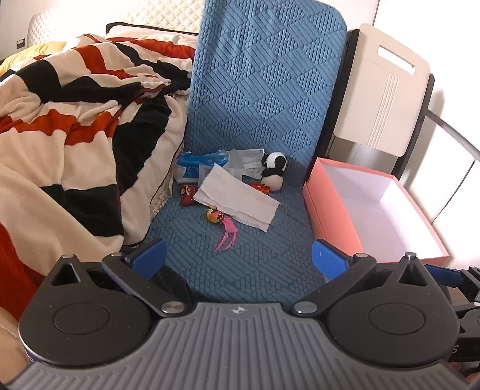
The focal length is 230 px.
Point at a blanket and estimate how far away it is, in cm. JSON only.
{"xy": [94, 117], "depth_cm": 36.9}
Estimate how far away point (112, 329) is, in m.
0.045
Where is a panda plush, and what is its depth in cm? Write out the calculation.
Position in the image: (274, 161)
Edges: (273, 191), (274, 152)
Size in pixels = √((274 - 273)² + (191 - 152)²) = 39 px
True size ≈ 10.3 cm
Depth = focal length · true size / size in pixels = 230 · 10.3 / 39 = 60.7 cm
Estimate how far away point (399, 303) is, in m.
0.052
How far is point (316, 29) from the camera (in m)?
0.425
